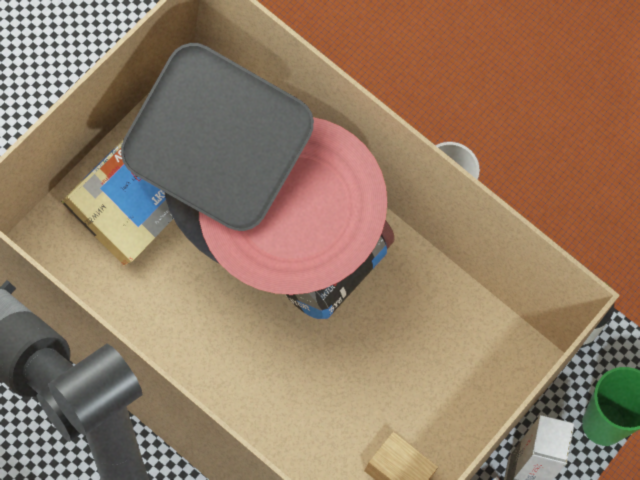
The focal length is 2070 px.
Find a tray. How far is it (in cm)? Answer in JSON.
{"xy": [217, 137], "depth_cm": 230.9}
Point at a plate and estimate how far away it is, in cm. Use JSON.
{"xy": [310, 219], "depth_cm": 232.6}
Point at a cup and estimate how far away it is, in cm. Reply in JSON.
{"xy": [614, 407], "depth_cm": 243.2}
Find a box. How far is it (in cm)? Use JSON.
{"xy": [541, 451], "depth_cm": 222.2}
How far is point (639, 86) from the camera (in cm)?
347.6
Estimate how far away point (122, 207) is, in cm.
240.1
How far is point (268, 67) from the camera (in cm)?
242.8
